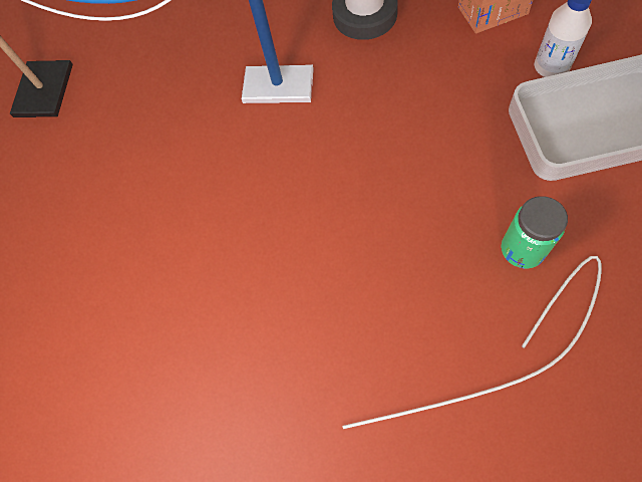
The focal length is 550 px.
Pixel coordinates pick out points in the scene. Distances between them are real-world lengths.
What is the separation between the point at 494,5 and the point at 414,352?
57.4cm

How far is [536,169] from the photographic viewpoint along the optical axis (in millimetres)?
809

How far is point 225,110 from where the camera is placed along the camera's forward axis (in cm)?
92.0

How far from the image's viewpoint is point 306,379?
0.733 meters

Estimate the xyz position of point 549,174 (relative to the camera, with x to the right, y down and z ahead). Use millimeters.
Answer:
(333, -97, 796)

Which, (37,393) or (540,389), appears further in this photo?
(37,393)

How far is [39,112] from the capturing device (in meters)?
0.942

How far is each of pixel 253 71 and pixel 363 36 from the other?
19.9 cm

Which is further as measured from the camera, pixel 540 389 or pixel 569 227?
pixel 569 227

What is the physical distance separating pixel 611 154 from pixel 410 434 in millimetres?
481

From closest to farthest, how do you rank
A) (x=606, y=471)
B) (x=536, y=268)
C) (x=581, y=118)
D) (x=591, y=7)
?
1. (x=606, y=471)
2. (x=536, y=268)
3. (x=581, y=118)
4. (x=591, y=7)

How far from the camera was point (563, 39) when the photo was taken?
0.803 m

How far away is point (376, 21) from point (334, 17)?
0.255 ft

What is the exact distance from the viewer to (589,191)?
79.7cm

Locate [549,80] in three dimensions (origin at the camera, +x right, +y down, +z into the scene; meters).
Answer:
(0.350, -0.246, 0.836)

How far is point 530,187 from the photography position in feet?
2.655

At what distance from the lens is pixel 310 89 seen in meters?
0.903
